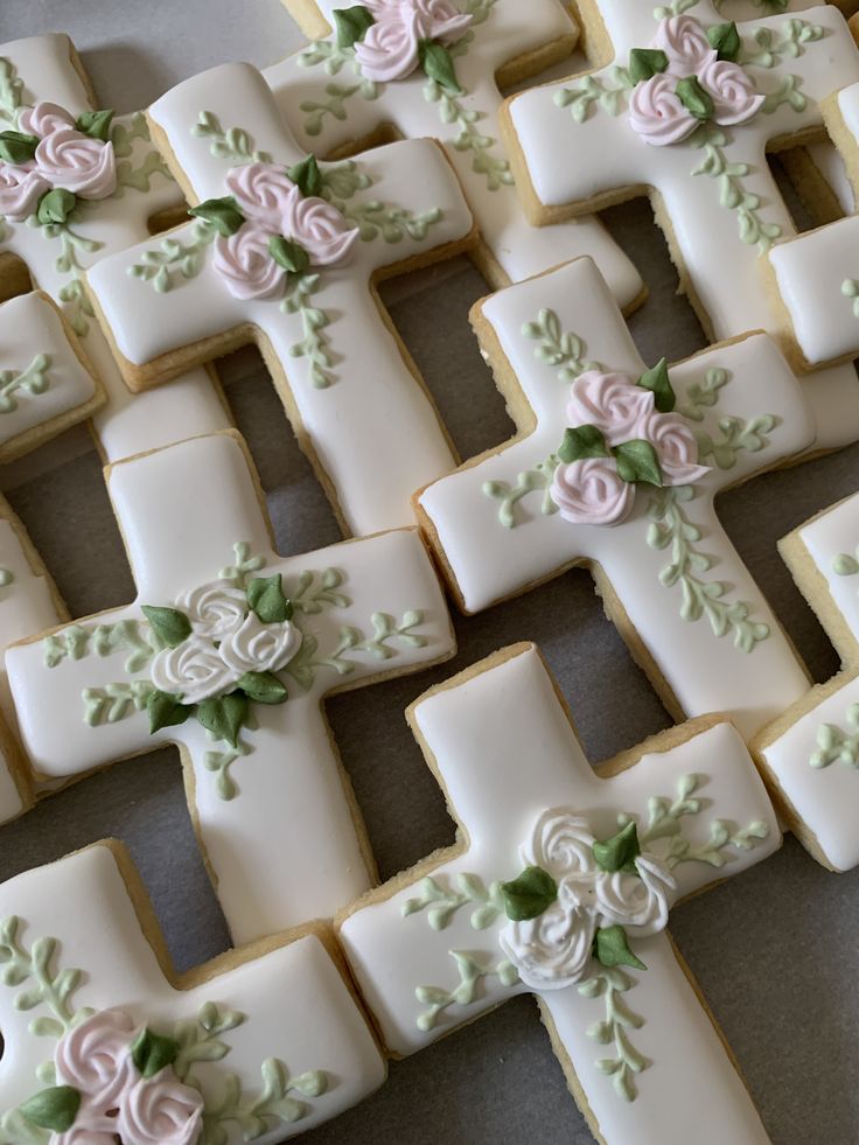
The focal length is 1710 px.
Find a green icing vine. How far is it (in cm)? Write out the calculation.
Pixel: (696, 565)
Edge pixels: (654, 494), (745, 651)
Apparent size = sqrt((745 - 654)**2 + (651 - 494)**2) = 181 px
Real size ~ 3.4 cm
Distance from the camera = focal length * real size / apparent size = 1710 * 3.4 / 181 = 32.1 cm
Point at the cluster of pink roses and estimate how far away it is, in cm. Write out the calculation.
Pixel: (617, 428)
Edge pixels: (578, 524), (651, 392)
Apparent size = sqrt((651 - 578)**2 + (524 - 392)**2) = 151 px
Real size ~ 2.8 cm
Distance from the camera = focal length * real size / apparent size = 1710 * 2.8 / 151 = 31.7 cm
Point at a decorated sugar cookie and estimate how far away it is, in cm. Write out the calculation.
Pixel: (626, 490)
Edge pixels: (510, 287), (762, 721)
Apparent size = sqrt((762 - 510)**2 + (721 - 287)**2) = 502 px
Real size ~ 9.5 cm
Distance from the camera = focal length * real size / apparent size = 1710 * 9.5 / 502 = 32.4 cm
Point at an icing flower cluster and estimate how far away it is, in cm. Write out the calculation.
Pixel: (585, 900)
Edge pixels: (524, 982), (634, 830)
Apparent size = sqrt((634 - 524)**2 + (982 - 830)**2) = 188 px
Real size ~ 3.2 cm
Distance from the camera = focal length * real size / apparent size = 1710 * 3.2 / 188 = 29.1 cm
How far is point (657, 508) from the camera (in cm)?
32.5
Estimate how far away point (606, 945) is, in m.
0.295
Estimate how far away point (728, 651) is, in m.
0.321
